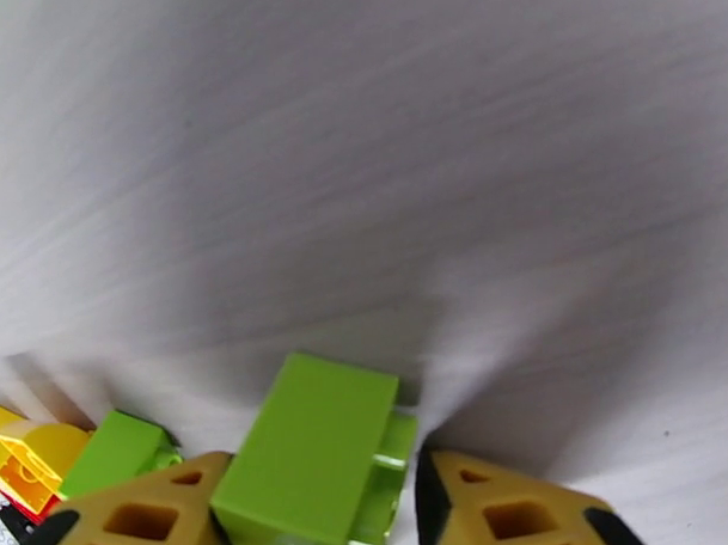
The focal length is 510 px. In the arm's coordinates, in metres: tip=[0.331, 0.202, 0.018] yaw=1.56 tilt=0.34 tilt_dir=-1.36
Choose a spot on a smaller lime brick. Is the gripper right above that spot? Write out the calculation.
Smaller lime brick: at (306, 496)
Where the gripper would land: (359, 452)
Error right in the picture ≈ -0.001 m
Error up in the picture ≈ 0.024 m, ignoring height (the point only appears below the landing spot because of the viewpoint)
Picture right, in the arm's axes = (cos(yaw), sin(yaw)) = (cos(1.56), sin(1.56)) = (0.011, 1.000)
Picture up, in the arm's axes = (-sin(yaw), cos(yaw)) = (-1.000, 0.011)
Move = error right × picture right + error up × picture up = -0.001 × (0.011, 1.000) + 0.024 × (-1.000, 0.011) = (-0.024, -0.001) m
Goal = tip + move = (0.331, 0.202) + (-0.024, -0.001) = (0.307, 0.201) m
Distance to move = √((-0.024)² + (-0.001)²) = 0.024 m
Lined up (within 0.02 m)? 0.024 ≥ 0.02, so no
